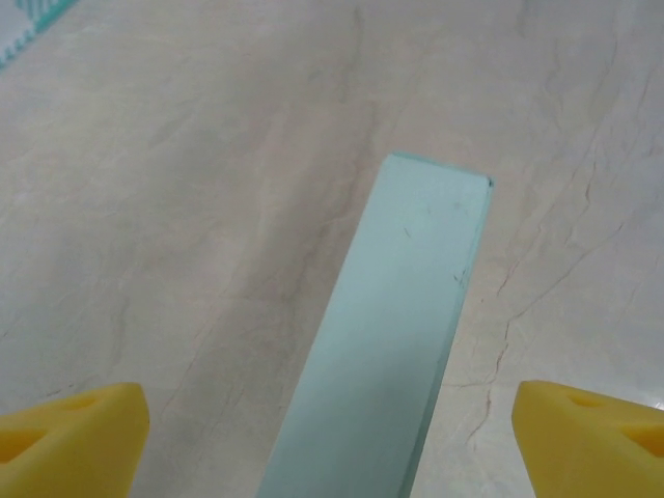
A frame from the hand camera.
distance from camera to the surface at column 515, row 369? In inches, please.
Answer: 8.5 in
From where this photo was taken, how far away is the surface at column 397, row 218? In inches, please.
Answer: 5.7 in
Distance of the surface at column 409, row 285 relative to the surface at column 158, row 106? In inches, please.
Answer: 10.7 in
